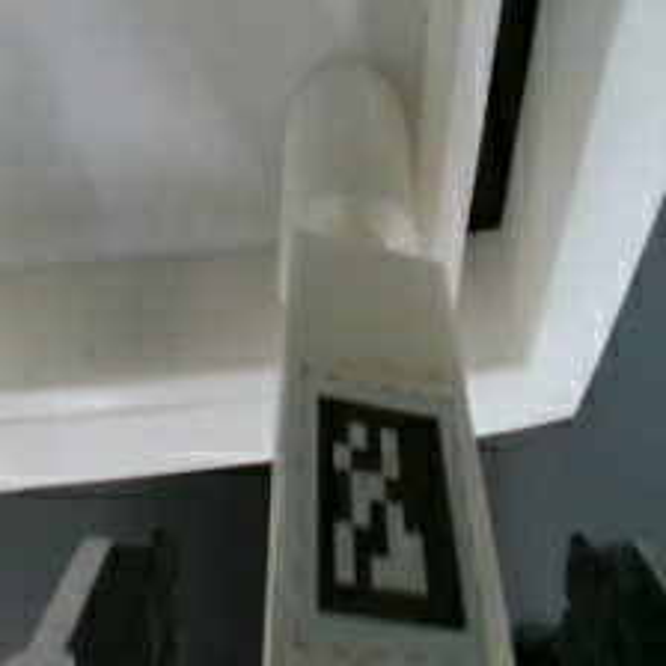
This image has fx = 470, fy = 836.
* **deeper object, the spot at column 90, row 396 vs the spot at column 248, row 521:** the spot at column 248, row 521
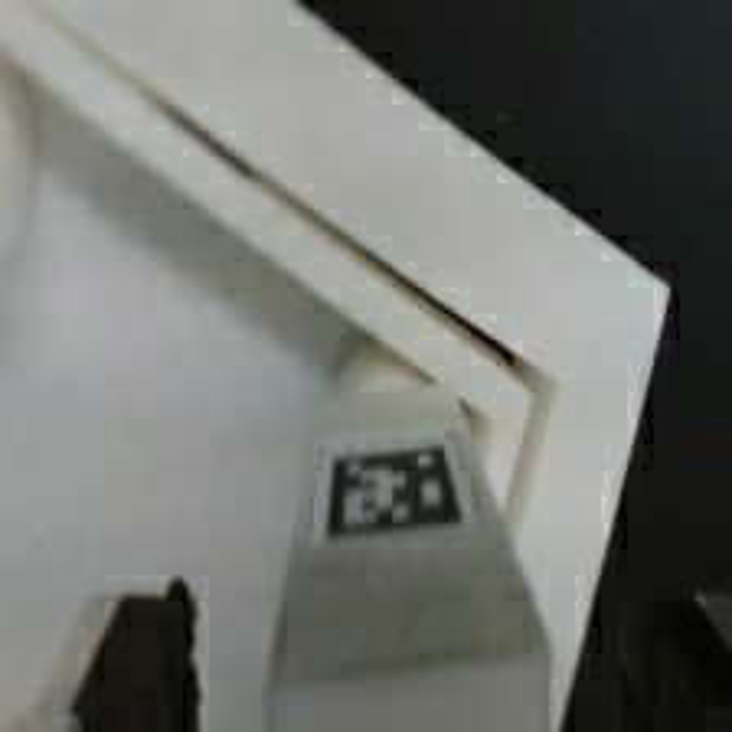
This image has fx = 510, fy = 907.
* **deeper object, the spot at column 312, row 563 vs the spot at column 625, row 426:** the spot at column 625, row 426
